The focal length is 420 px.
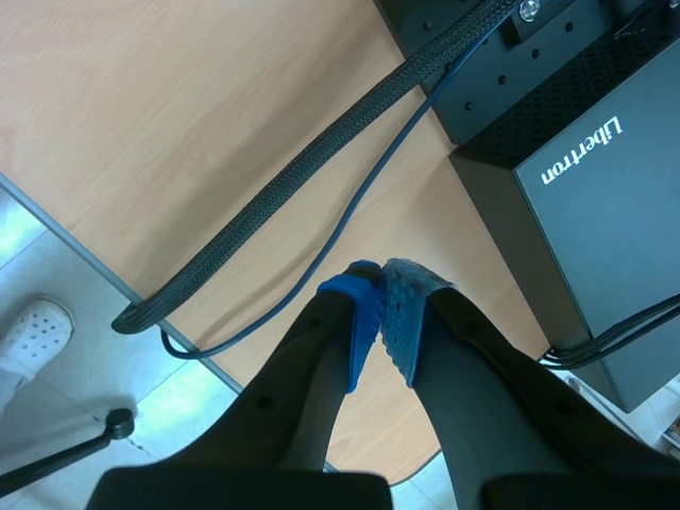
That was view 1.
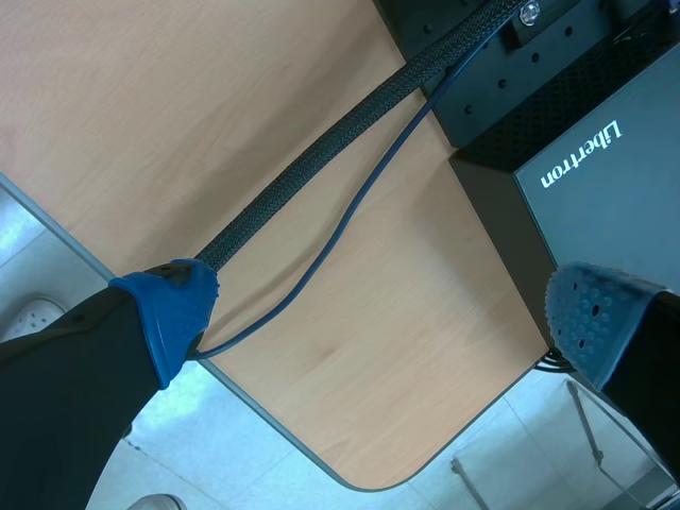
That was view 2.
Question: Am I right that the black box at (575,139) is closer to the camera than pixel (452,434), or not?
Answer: Yep.

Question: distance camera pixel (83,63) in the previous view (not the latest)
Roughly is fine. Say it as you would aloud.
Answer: Twenty-three centimetres.

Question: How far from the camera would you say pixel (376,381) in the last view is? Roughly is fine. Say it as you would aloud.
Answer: Thirty-six centimetres.

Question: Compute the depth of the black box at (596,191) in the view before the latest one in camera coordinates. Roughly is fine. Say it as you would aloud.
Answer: Twenty-six centimetres.

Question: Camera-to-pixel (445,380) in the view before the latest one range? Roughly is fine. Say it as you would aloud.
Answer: Nine centimetres.

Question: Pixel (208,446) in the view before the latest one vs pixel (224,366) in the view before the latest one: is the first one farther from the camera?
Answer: Nope.

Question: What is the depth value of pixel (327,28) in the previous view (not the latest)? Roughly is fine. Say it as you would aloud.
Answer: Twenty-six centimetres.

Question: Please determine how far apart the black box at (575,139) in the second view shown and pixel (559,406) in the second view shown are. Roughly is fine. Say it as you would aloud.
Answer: One hundred sixty-three centimetres.

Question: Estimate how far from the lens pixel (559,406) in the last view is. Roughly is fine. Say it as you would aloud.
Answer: One hundred fifty-eight centimetres.

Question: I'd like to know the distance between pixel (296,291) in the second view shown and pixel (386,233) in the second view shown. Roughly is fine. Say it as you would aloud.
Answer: Eight centimetres.

